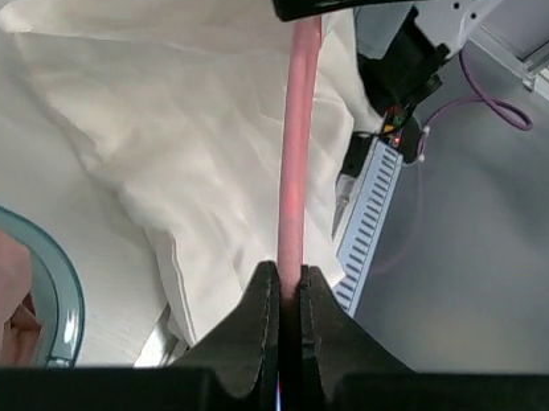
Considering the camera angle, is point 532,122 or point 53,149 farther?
point 532,122

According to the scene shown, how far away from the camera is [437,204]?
0.63 m

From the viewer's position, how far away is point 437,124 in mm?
680

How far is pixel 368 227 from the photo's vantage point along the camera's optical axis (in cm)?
57.0

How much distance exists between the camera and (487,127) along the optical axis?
72.6cm

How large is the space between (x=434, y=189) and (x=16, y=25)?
1.568 ft

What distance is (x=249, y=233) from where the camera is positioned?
511 millimetres

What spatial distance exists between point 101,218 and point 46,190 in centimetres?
5.0

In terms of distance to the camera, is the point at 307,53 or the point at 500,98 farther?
the point at 500,98

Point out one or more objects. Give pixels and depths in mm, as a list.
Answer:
- pink bar (289,288): 121 mm

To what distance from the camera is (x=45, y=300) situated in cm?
35.3

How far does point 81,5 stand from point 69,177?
0.477 ft

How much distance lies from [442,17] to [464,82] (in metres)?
0.30

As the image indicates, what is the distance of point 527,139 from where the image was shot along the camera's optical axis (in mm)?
755

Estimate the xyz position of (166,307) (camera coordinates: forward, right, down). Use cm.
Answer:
(45.4, -9.4, 8.9)

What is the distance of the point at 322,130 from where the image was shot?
540mm

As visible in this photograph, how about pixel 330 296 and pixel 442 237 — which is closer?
pixel 330 296

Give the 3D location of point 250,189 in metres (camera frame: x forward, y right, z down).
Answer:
(0.526, -0.024, -0.016)
